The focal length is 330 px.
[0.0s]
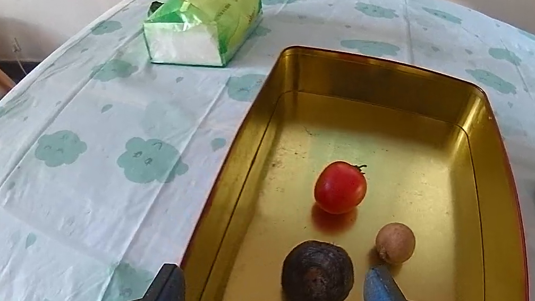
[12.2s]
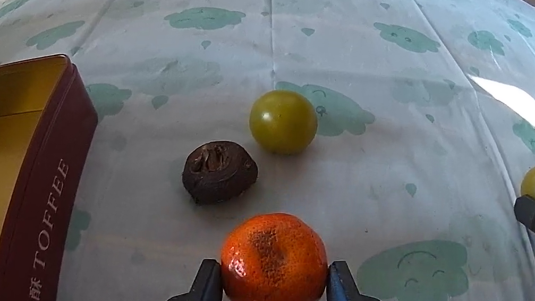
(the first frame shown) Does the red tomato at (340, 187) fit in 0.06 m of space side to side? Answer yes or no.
yes
